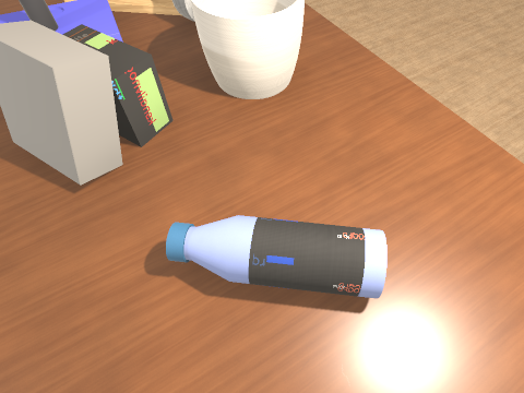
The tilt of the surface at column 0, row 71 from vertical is 18 deg.
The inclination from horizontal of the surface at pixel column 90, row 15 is 0 deg.
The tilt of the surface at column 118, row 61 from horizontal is 0 deg.
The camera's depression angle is 55 deg.
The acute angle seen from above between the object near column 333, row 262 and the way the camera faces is 78 deg.
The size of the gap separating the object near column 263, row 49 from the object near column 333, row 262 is 17.2 cm.
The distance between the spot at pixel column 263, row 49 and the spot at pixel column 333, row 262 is 22.7 cm.
